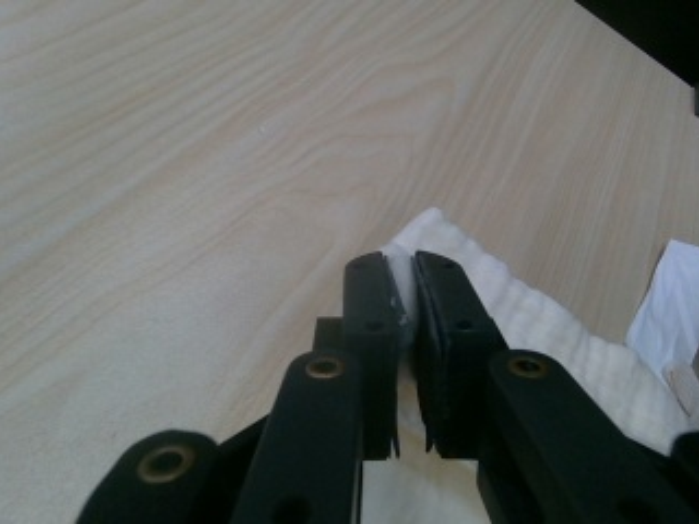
Where along the depth axis is the point at x=628, y=308, counting from the camera? In centimeters, please.

20.4 centimeters

For this image, determine the depth of the point at x=597, y=31. In centimeters, please.

33.7 centimeters

What's the camera depth reading for the white paper label near x=684, y=295? In centimeters, please.

21.2 centimeters

what depth is the point at x=313, y=156 at
In centimeters, please.

18.3 centimeters

Quick one: depth of the point at x=173, y=405? In centimeters, please.

12.4 centimeters

Determine the distance from the white paper label near x=684, y=295 to the point at x=628, y=308. In centimeters, please.

3.2 centimeters

How far away does the point at x=407, y=461 sit from the point where this was shot? In centimeters, please.

13.7 centimeters

